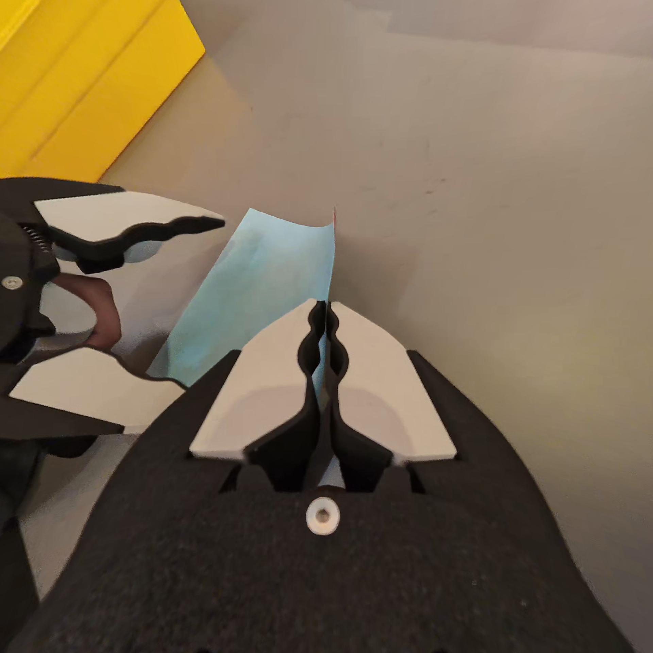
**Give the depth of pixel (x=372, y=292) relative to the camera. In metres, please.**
It's 0.168m away.

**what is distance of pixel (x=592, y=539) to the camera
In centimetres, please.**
Close to 10.9cm.

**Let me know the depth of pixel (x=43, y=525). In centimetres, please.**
20.6cm, roughly.

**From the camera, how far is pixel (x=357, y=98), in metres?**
I'd estimate 0.214m.

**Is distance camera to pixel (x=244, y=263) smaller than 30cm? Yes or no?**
yes

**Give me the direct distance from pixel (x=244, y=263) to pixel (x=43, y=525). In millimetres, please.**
Best guess: 248mm.

